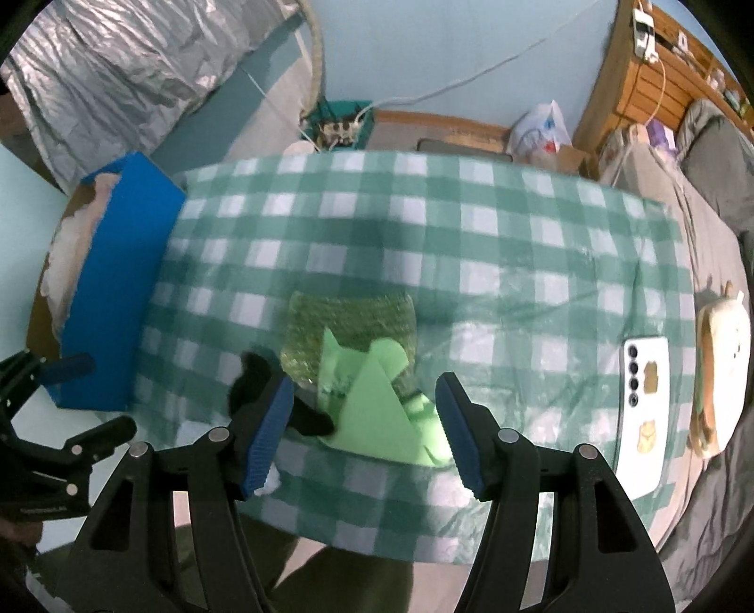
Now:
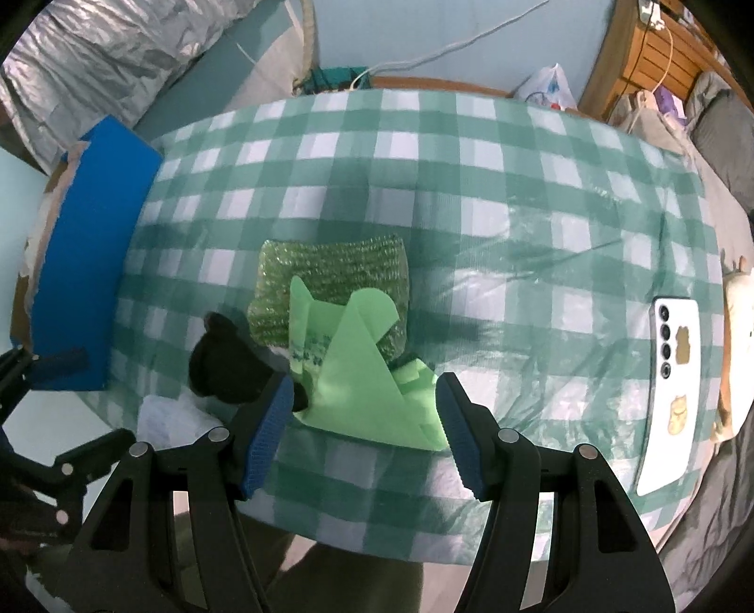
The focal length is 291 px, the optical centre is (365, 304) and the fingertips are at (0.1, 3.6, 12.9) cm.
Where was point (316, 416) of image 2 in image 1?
[338, 439]
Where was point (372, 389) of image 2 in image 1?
[385, 418]
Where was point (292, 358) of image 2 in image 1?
[320, 393]
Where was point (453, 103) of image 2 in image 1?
[456, 169]
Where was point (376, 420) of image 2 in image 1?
[388, 443]
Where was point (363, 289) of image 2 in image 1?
[380, 339]
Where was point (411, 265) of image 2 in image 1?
[418, 319]
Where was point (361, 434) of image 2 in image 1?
[375, 453]
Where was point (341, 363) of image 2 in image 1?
[361, 397]
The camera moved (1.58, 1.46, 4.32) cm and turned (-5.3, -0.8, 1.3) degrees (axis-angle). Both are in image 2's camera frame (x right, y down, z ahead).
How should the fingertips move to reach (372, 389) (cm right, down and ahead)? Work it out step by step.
Match in image 1: (385, 418)
Lens distortion: too large to triangulate
Depth ≈ 15.7 cm
Right of the camera = (x - centre x) * depth / focal length = (372 - 365) * 15.7 / 291 = 0.4 cm
Down from the camera = (y - centre y) * depth / focal length = (389 - 304) * 15.7 / 291 = 4.6 cm
From the fingertips = (right, down, depth) - fingertips = (0.4, 4.6, 15.7) - (0.1, 3.6, 12.9) = (0.3, 1.0, 2.8) cm
Would closing now pinch that exact spot? no
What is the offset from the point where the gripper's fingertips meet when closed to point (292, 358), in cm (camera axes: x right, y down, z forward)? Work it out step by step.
Match in image 1: (320, 393)
Lens distortion: small
With the camera's turn undone = (320, 393) rotated by (5.3, 0.8, -1.3) degrees = (327, 365)
Shift in x = 327 - 292 = 35 px
Pixels from centre = 327 - 365 = -38 px
Depth = (focal length * move right - pixels from centre * move ahead) / shift = (291 * 1.58 - (-38) * 4.32) / 35 = (459.78 - (-164.16)) / 35 = 623.94 / 35 = 17.8 cm
Right of the camera ≈ -4.6 cm
Down from the camera ≈ 3.4 cm
From the fingertips = (right, down, depth) - fingertips = (-4.6, 3.4, 17.8) - (0.1, 3.6, 12.9) = (-4.7, -0.2, 4.9) cm
Would closing now pinch that exact spot? no
